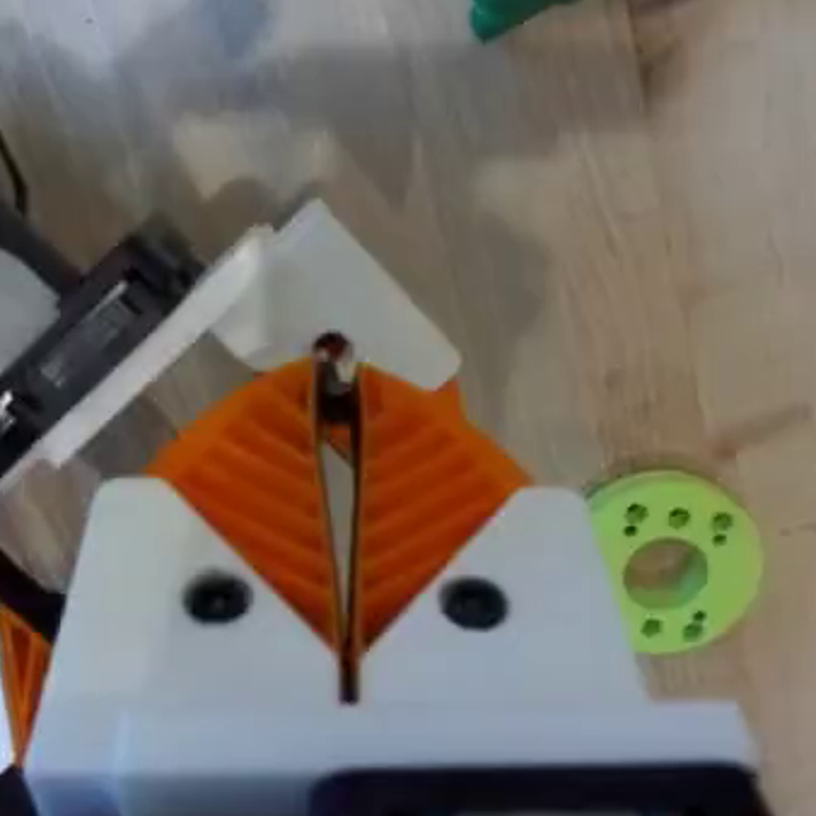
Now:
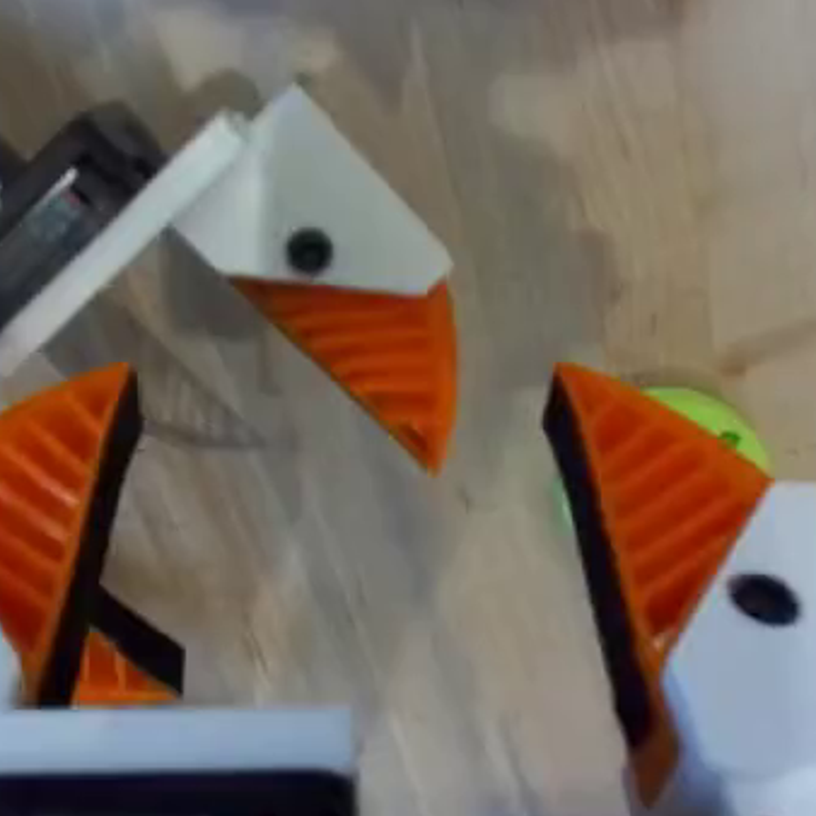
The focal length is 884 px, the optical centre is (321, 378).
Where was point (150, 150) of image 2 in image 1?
[190, 262]
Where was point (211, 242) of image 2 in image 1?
[246, 344]
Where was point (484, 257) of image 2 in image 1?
[484, 347]
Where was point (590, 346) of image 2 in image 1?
[587, 431]
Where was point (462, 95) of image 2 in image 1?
[461, 199]
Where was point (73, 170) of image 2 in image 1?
[123, 281]
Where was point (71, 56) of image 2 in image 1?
[100, 165]
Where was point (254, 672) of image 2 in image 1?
hidden
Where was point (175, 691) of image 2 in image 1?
hidden
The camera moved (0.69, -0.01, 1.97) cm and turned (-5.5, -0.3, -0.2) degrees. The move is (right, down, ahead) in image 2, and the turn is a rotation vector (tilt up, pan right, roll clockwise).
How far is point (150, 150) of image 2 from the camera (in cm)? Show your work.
In image 1: (190, 262)
Lens distortion: small
Without the rotation = (190, 262) rotated by (5.5, 0.3, 0.2) degrees = (193, 174)
Parallax in x = 193 - 150 = 43 px
Pixels from centre = 193 - 321 = -128 px
Depth = (focal length * move right - pixels from centre * move ahead) / parallax = (884 * 0.69 - (-128) * 1.97) / 43 = (609.96 - (-252.16)) / 43 = 862.12 / 43 = 20.0 cm
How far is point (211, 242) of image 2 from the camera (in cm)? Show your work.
In image 1: (246, 344)
Lens distortion: small
Without the rotation = (246, 344) rotated by (5.5, 0.3, 0.2) degrees = (250, 258)
Parallax in x = 250 - 211 = 39 px
Pixels from centre = 250 - 321 = -71 px
Depth = (focal length * move right - pixels from centre * move ahead) / parallax = (884 * 0.69 - (-71) * 1.97) / 39 = (609.96 - (-139.87)) / 39 = 749.83 / 39 = 19.2 cm
